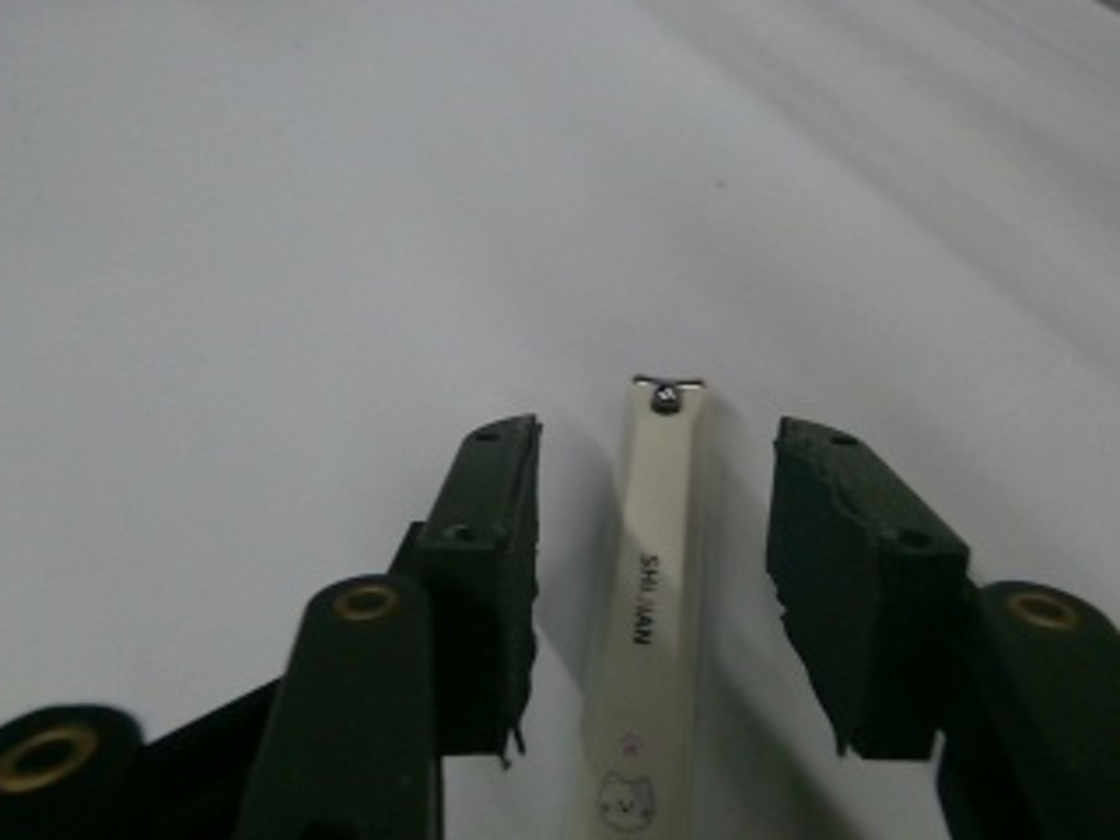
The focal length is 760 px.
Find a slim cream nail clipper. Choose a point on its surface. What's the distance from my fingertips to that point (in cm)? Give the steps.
Where the fingertips would meet: pixel (640, 464), depth ≈ 11.2 cm
Slim cream nail clipper: pixel (656, 579), depth ≈ 9.1 cm
Ahead = object depth − fingertip depth = 9.1 − 11.2 = -2.1 cm
Right of the fingertips ≈ 0.0 cm
Down from the fingertips ≈ 1.2 cm
Distance = √(ahead² + right² + down²) = √((-2.1)² + 0.0² + 1.2²) = 2.4 cm
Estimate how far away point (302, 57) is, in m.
0.164
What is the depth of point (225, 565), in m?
0.121
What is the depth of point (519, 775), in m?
0.105
